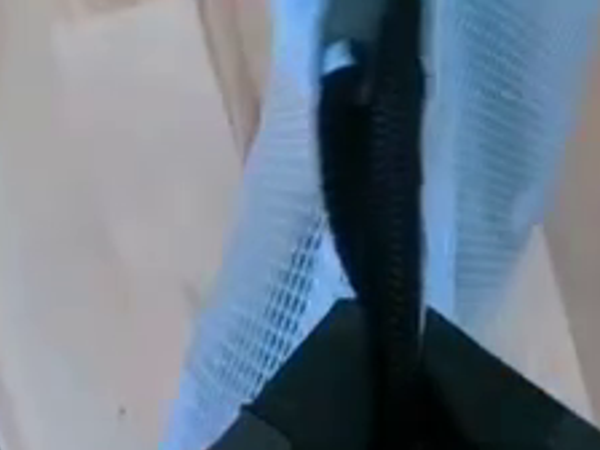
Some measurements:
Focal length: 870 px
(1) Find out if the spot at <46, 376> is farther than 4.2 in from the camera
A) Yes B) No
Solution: A
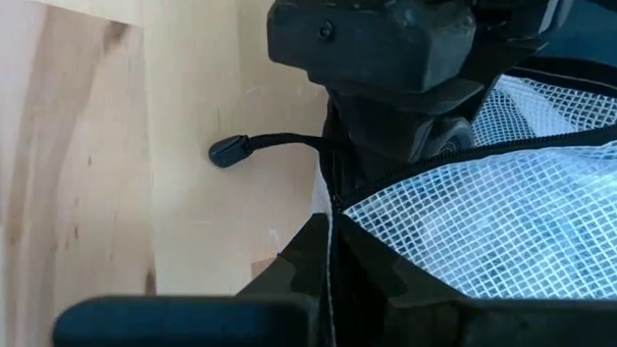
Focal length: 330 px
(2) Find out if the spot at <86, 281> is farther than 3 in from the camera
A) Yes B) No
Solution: A
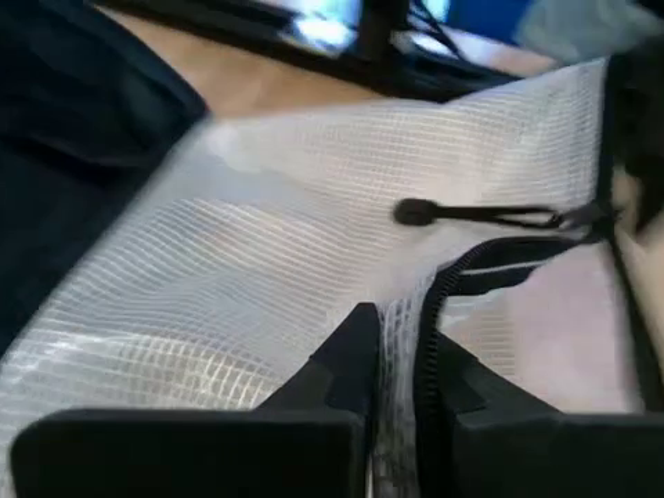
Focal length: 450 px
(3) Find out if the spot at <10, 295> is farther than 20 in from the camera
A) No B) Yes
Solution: A
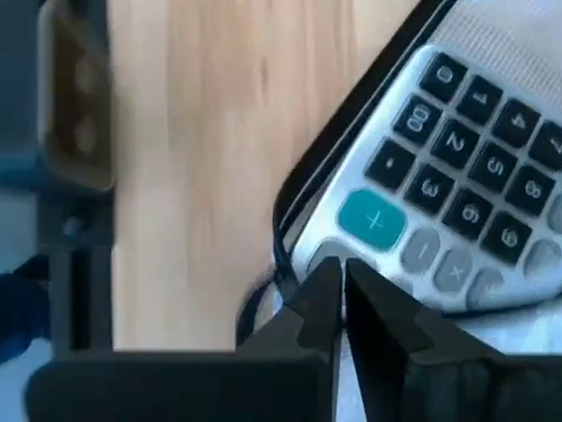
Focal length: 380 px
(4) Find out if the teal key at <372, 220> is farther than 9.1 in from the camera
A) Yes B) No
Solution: B
